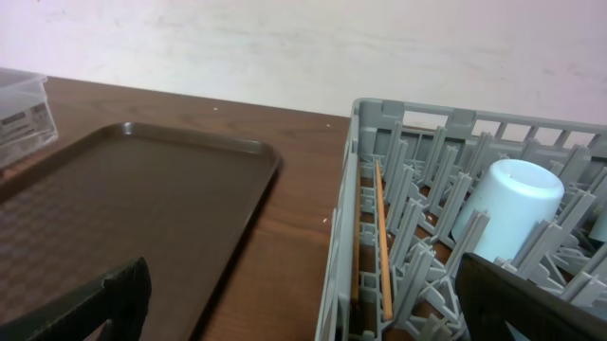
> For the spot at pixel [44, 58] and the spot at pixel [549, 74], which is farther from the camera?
It's the spot at pixel [44, 58].
